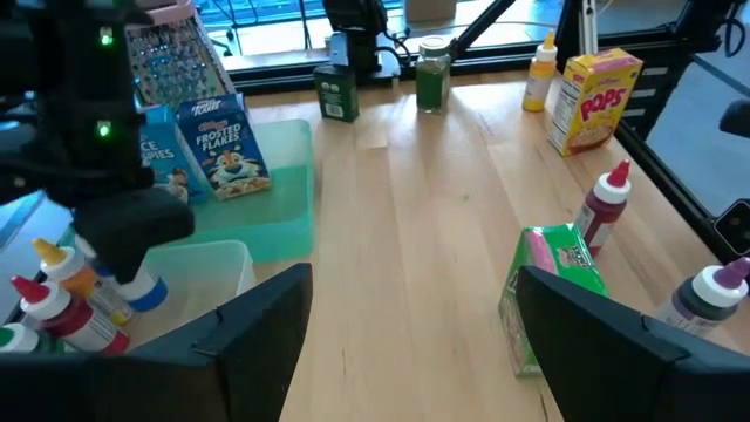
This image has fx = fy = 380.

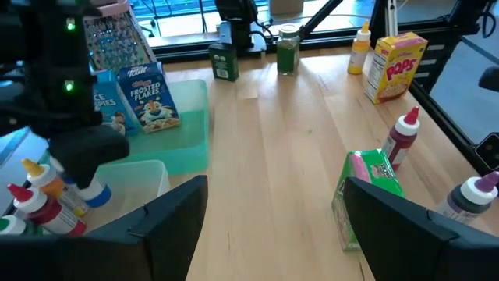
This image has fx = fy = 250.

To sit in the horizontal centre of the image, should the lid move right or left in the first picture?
Left

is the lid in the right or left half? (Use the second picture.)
Right

